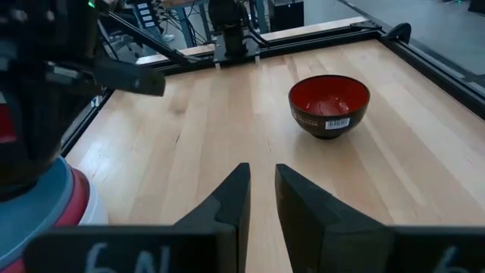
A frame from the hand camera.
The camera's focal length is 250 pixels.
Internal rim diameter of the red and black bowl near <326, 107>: 11 centimetres
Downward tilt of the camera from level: 39 deg
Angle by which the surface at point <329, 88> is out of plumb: 34 deg
